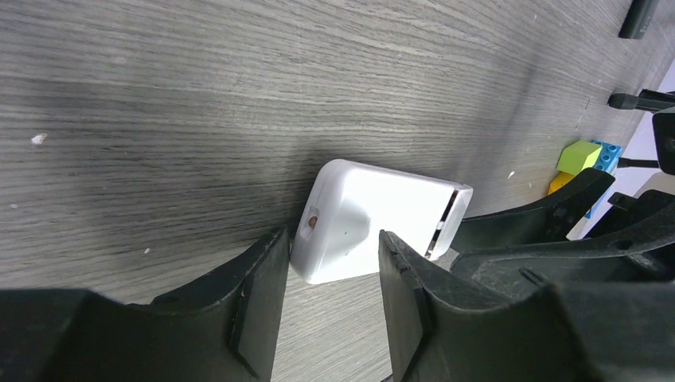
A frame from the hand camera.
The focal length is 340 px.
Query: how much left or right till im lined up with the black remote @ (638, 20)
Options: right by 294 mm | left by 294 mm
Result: right by 294 mm
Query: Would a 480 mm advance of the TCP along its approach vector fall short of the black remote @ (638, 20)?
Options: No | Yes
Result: No
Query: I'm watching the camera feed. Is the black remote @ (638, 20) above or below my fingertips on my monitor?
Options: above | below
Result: above
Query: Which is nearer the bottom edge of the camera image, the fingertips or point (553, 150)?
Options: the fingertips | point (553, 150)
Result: the fingertips
